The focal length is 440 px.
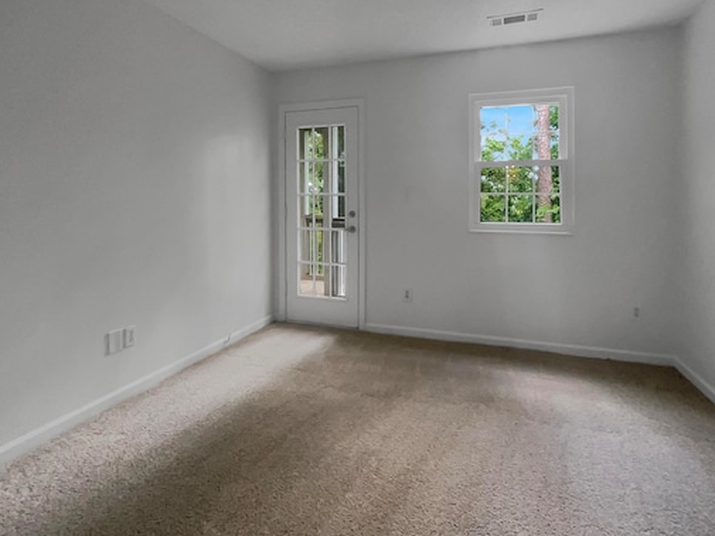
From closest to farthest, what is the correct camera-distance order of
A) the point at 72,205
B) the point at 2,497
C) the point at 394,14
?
the point at 2,497 → the point at 72,205 → the point at 394,14

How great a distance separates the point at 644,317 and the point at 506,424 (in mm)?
1783

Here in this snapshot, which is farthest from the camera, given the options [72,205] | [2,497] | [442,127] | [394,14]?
[442,127]

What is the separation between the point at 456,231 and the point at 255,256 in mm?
1890

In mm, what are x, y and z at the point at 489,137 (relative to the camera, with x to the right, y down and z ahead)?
(1141, -1124, 3750)

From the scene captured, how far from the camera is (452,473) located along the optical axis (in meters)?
1.96

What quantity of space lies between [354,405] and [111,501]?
1.30 m

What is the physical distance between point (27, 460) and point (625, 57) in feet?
14.9

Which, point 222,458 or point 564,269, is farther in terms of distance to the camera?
point 564,269

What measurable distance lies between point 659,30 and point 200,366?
4.24 metres

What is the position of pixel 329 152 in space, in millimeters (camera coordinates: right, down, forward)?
(-268, -1130, 4294)

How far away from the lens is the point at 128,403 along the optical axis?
2756 millimetres

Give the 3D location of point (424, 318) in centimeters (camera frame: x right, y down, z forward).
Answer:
(62, 47, 404)

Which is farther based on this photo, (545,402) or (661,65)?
(661,65)

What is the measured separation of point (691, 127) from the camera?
295cm

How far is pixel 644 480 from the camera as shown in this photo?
188 cm

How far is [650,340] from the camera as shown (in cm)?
335

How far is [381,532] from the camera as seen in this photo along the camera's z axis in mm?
1607

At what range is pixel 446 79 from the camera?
3.78 m

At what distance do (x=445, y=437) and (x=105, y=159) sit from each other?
97.7 inches

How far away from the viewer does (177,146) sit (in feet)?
10.4

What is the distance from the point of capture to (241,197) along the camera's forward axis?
397cm
